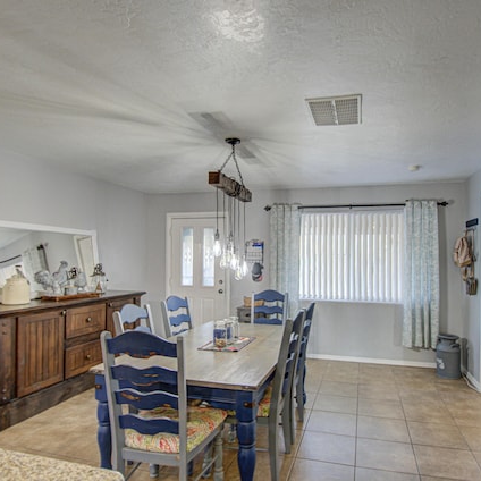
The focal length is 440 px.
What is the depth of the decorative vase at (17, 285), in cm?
399.8
